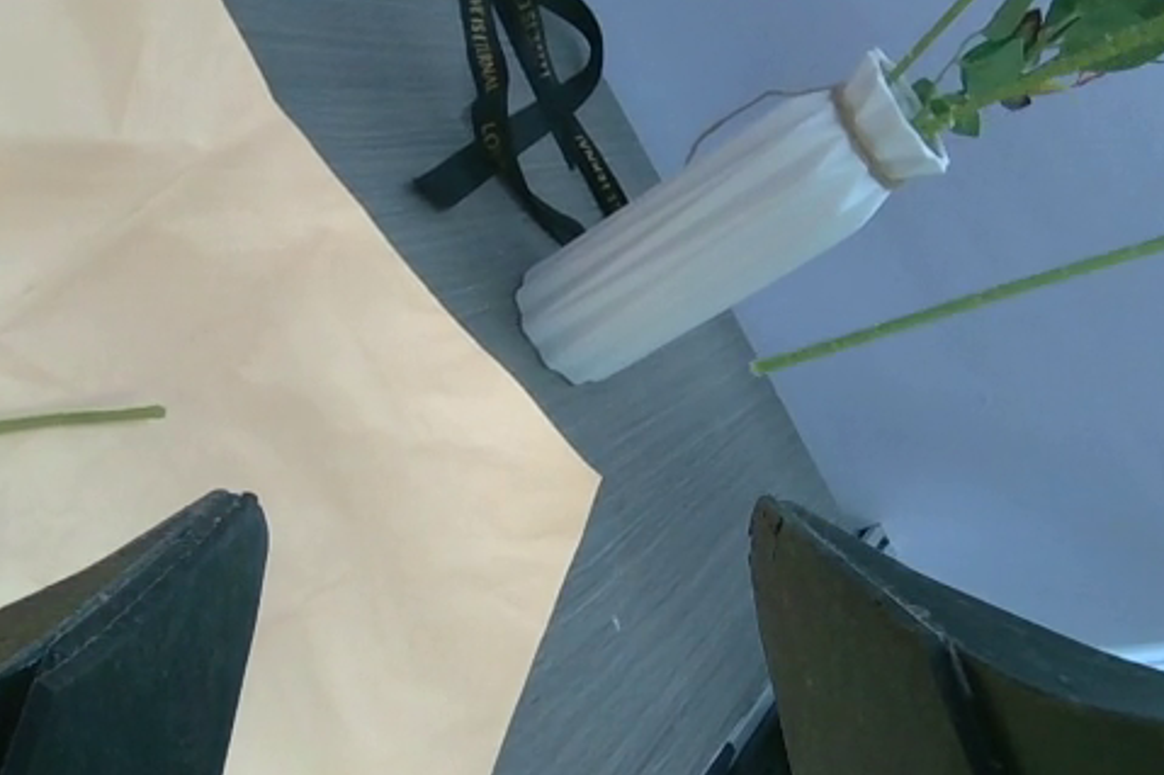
1. Would the vase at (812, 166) get closer to the centre if the camera's view shifted left?
no
2. Would turning the camera left reduce the error in centring the vase?
no
